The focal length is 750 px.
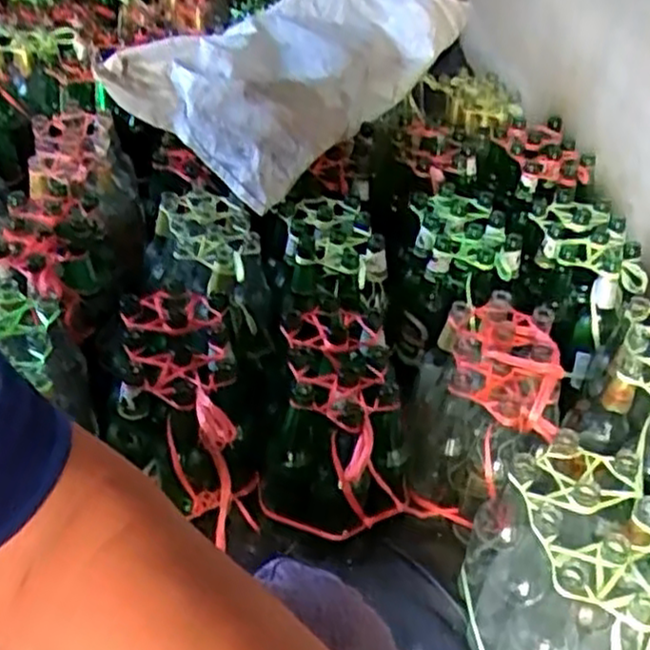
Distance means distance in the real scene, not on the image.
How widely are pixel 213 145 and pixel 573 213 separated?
0.588m

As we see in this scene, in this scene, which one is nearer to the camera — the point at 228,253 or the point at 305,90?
the point at 228,253

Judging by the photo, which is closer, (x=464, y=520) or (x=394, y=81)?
(x=464, y=520)

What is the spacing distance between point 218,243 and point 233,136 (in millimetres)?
194

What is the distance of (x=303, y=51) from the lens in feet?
4.155

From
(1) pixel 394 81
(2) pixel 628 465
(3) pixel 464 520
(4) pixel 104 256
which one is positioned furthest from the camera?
(1) pixel 394 81

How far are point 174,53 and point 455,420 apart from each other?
0.752 metres

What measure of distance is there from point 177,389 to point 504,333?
43.0cm

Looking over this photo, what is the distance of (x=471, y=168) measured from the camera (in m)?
1.345

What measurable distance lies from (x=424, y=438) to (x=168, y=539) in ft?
2.295

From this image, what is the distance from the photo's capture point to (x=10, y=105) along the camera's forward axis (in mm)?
1477

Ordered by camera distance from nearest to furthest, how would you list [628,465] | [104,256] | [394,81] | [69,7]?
[628,465], [104,256], [394,81], [69,7]

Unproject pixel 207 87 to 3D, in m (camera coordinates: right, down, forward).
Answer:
(-0.182, -0.370, 1.175)

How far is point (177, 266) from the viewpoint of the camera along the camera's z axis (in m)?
1.129

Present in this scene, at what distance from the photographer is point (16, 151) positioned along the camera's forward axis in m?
1.499

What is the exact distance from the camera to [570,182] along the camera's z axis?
127.9cm

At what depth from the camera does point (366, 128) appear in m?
1.328

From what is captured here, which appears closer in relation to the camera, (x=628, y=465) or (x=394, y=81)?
(x=628, y=465)

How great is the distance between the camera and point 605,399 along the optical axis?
3.268ft

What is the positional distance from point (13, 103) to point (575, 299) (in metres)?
1.121

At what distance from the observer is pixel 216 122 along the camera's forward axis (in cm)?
117.9

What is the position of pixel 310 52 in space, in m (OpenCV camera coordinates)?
(-0.024, -0.449, 1.251)

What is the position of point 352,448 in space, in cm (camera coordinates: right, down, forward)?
(3.2, 14.4, 87.0)
